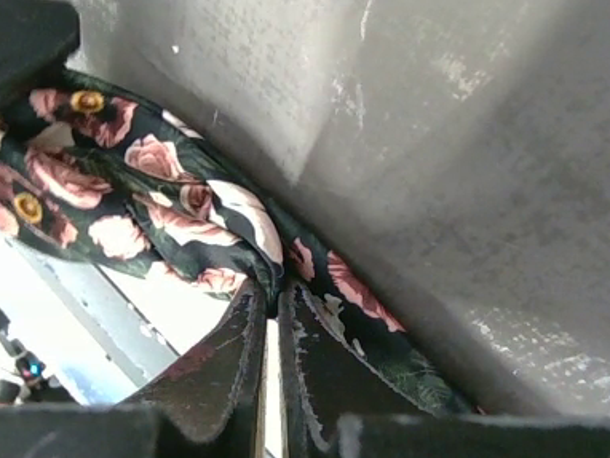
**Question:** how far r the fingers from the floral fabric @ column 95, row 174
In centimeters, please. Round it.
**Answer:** 5

